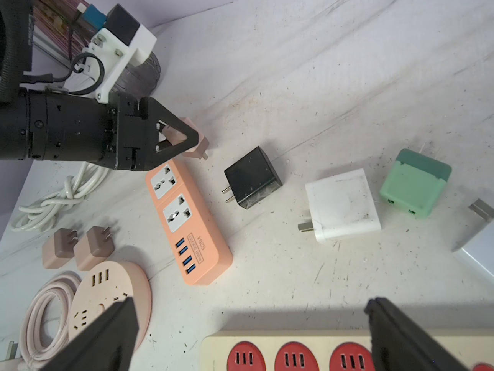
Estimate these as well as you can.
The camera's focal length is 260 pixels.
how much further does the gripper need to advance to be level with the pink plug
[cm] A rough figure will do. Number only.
27

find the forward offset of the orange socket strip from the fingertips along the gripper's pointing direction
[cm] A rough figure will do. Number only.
18

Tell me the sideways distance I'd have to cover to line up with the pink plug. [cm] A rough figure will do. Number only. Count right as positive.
-6

